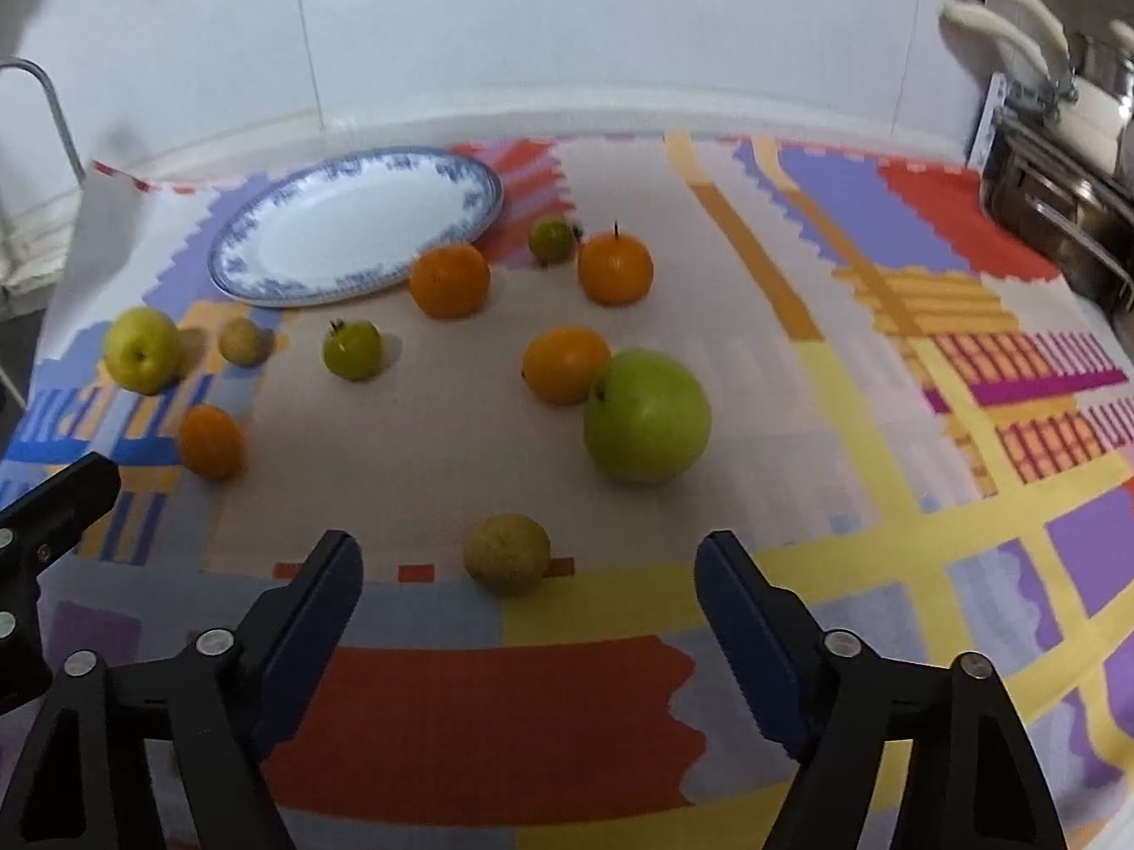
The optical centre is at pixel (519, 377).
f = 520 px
Q: Measured from the camera, what are the coordinates of the big green apple along x right, y up, z backward? Please use millimetres.
A: (39, -8, -169)
